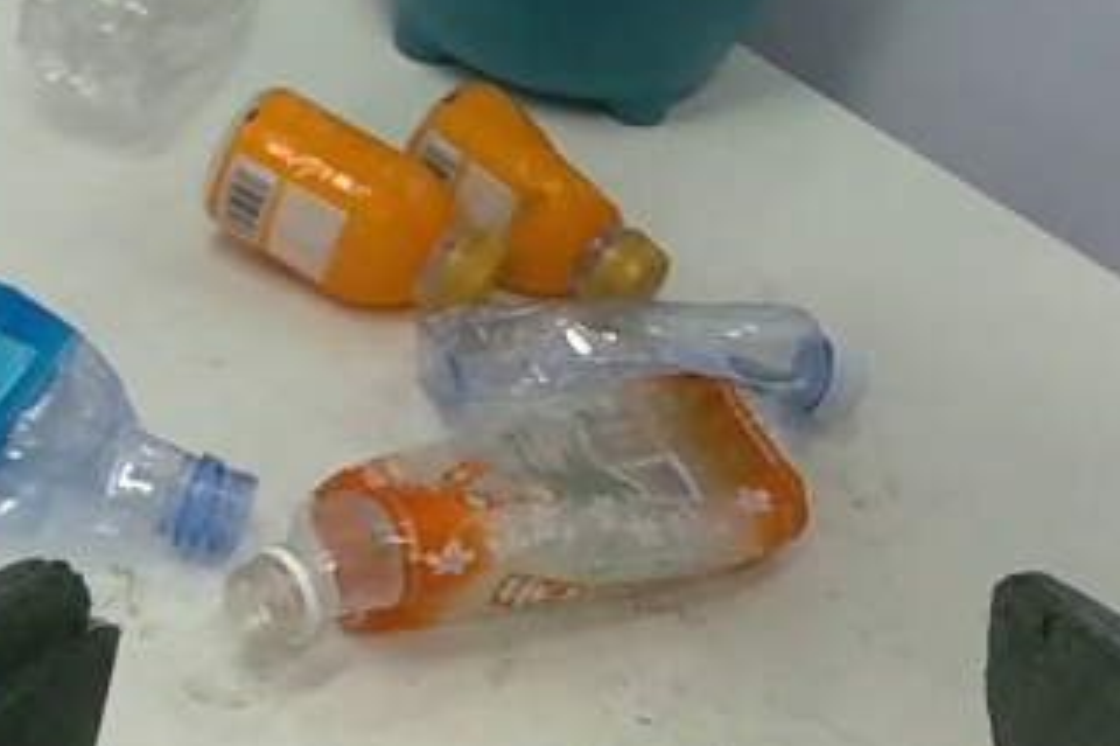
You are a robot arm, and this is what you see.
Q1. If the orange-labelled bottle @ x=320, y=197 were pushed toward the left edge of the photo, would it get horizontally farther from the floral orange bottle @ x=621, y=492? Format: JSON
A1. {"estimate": "yes"}

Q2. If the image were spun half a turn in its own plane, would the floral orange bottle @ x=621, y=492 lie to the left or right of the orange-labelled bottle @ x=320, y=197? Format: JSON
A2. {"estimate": "left"}

